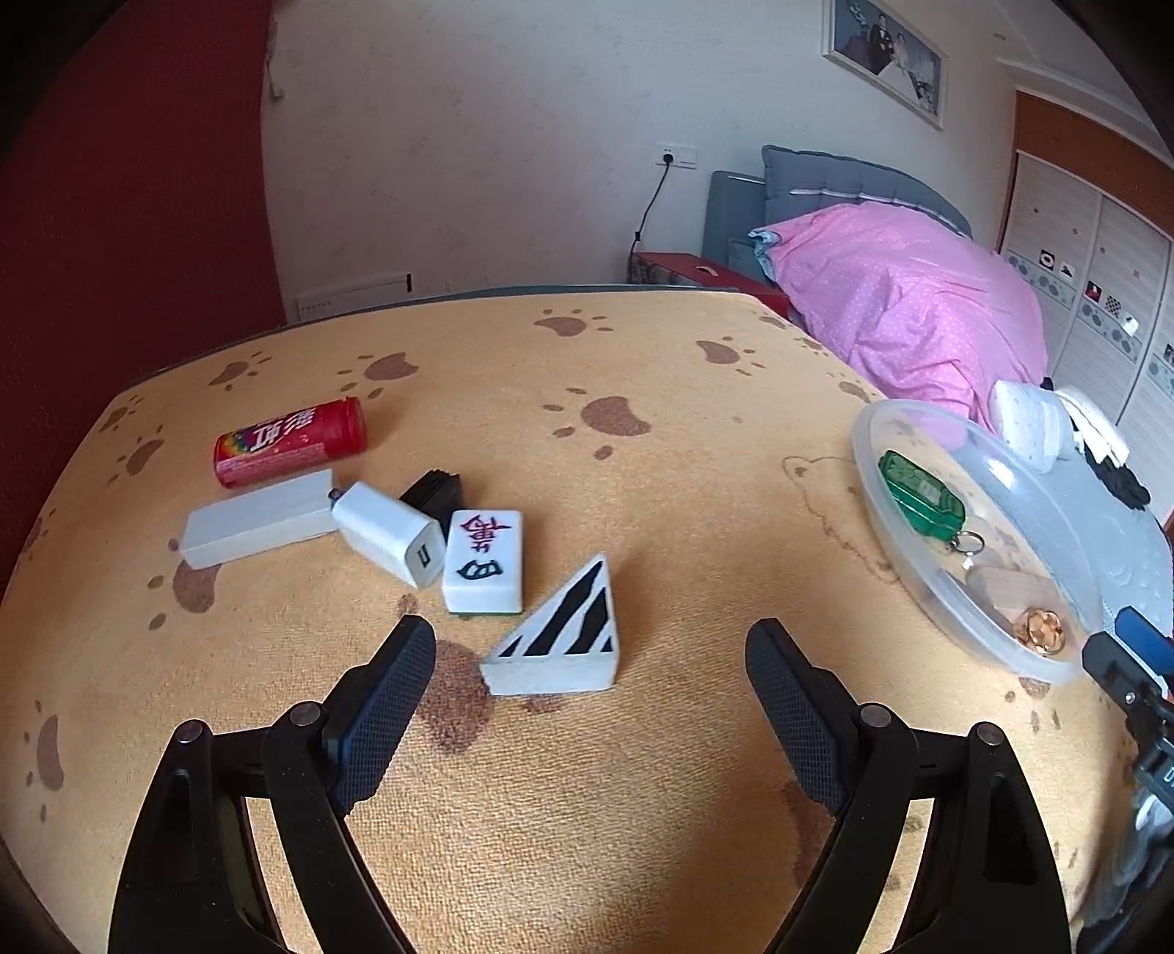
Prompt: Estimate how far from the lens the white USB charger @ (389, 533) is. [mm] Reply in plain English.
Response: In this image, the depth of the white USB charger @ (389, 533) is roughly 155 mm.

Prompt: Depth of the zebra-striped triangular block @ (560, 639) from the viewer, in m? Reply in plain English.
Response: The zebra-striped triangular block @ (560, 639) has a depth from the camera of 0.132 m.

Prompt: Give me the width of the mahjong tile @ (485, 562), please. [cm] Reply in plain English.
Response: The true width of the mahjong tile @ (485, 562) is 2.9 cm.

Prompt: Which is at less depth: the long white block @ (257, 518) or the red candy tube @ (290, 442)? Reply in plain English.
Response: Out of the long white block @ (257, 518) and the red candy tube @ (290, 442), closest to the camera is the long white block.

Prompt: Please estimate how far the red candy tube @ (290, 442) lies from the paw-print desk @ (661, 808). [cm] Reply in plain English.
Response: The real-world distance between the red candy tube @ (290, 442) and the paw-print desk @ (661, 808) is approximately 23.3 cm.

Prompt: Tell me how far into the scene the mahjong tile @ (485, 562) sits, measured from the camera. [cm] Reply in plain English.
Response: The mahjong tile @ (485, 562) appears at a camera distance of 16.2 cm.

